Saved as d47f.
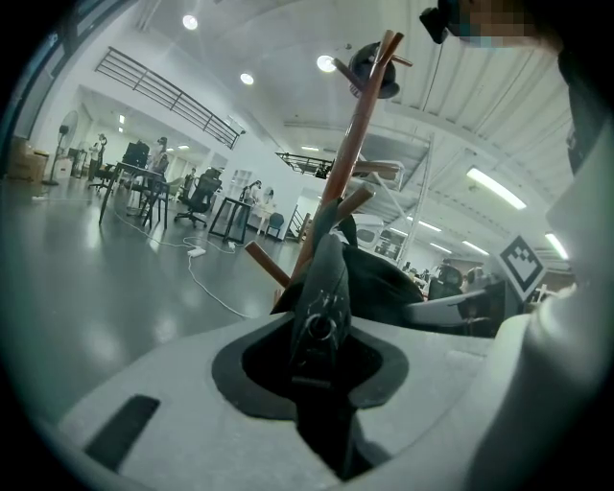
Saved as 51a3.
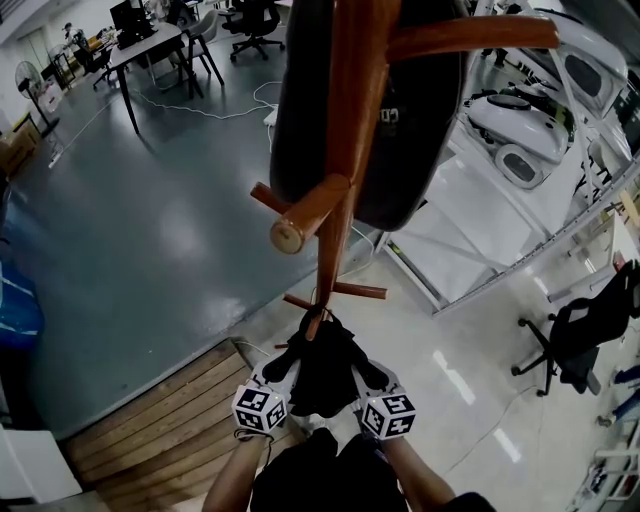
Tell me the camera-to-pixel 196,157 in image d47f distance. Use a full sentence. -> The range from the camera to pixel 196,157 in image d47f is 4.12 m.
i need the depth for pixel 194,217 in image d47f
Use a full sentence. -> Seen from the camera, pixel 194,217 in image d47f lies at a depth of 2.40 m.
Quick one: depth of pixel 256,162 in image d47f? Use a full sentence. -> In camera coordinates, pixel 256,162 in image d47f has a depth of 4.65 m.
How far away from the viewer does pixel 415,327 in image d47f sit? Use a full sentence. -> The z-distance from the camera to pixel 415,327 in image d47f is 0.12 m.
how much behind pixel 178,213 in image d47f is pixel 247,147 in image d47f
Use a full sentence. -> Pixel 247,147 in image d47f is more remote from the camera than pixel 178,213 in image d47f by 2.47 m.
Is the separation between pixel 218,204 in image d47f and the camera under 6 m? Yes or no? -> yes
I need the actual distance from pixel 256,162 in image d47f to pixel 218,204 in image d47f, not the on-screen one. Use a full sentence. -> The distance from pixel 256,162 in image d47f to pixel 218,204 in image d47f is 2.01 m.
